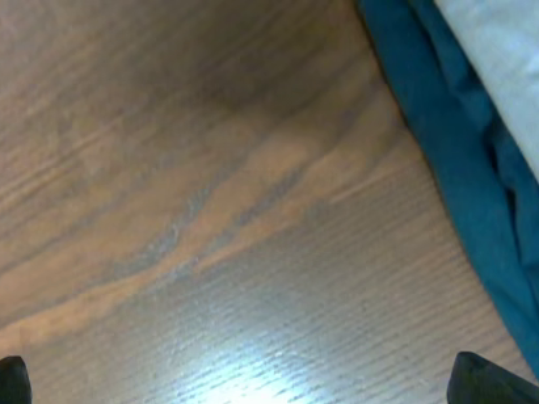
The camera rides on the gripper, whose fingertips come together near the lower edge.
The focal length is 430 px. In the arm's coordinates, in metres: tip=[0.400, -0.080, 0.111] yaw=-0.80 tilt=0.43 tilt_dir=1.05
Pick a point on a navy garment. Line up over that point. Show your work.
Navy garment: at (523, 261)
Going straight down, the gripper lands at: (267, 298)
Offset right in the image ~ 0.117 m
Offset up in the image ~ 0.022 m
Image right, in the arm's axes = (cos(yaw), sin(yaw)) = (cos(-0.80), sin(-0.80)) = (0.697, -0.717)
Image up, in the arm's axes = (-sin(yaw), cos(yaw)) = (0.717, 0.697)
Move = offset right * image right + offset up * image up = 0.117 * (0.697, -0.717) + 0.022 * (0.717, 0.697) = (0.097, -0.069) m
New position = tip + move = (0.400, -0.080) + (0.097, -0.069) = (0.497, -0.149) m
Distance to move = sqrt(0.097**2 + (-0.069)**2) = 0.119 m
Lined up to begin with (within 0.02 m)? 0.119 >= 0.02, so no
